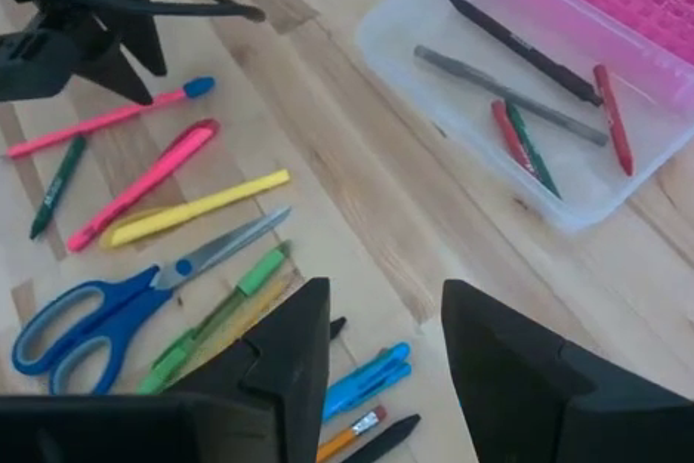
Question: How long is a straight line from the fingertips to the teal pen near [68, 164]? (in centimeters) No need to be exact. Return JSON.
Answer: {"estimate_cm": 34}

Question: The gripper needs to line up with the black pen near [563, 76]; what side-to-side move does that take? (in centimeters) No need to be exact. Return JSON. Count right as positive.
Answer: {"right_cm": 15}

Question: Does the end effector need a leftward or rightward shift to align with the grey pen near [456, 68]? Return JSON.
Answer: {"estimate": "right"}

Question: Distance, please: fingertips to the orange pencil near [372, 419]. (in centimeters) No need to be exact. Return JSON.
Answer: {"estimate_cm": 19}

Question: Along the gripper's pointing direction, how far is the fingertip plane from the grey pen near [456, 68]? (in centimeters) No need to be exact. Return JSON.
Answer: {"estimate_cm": 28}

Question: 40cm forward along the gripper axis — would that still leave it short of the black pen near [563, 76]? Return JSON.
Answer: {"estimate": false}

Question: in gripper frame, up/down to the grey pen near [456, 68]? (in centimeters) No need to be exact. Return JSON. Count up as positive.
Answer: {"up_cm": 3}

